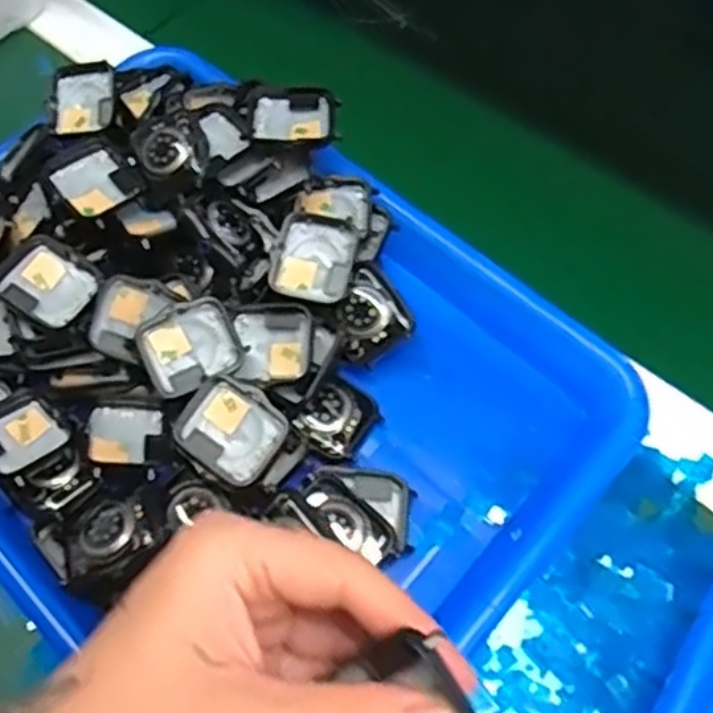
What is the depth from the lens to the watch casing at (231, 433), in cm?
35.1
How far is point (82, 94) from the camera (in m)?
0.441
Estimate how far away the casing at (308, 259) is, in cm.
38.5
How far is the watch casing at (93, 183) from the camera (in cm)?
39.1
